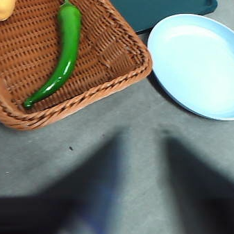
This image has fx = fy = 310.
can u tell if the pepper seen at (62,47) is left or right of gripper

Left.

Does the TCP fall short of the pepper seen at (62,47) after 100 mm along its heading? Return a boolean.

True

